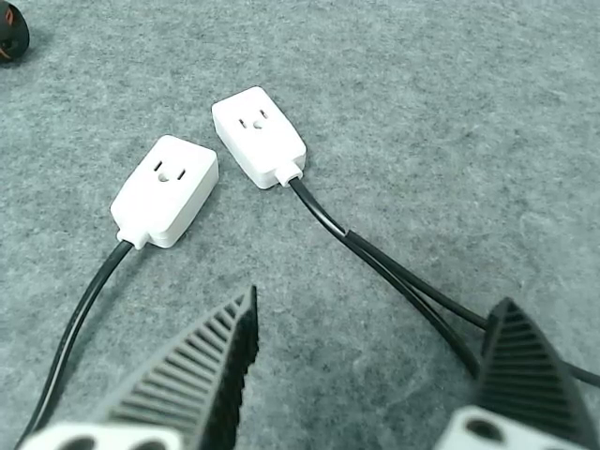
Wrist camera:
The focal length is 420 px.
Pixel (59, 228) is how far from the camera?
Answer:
About 7.6 inches.
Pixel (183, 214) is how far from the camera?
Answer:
About 7.1 inches.
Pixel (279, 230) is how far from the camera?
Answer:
About 7.8 inches.
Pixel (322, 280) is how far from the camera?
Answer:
About 7.5 inches.
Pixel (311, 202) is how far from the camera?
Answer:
About 7.6 inches.
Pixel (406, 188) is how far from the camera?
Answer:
About 8.6 inches.
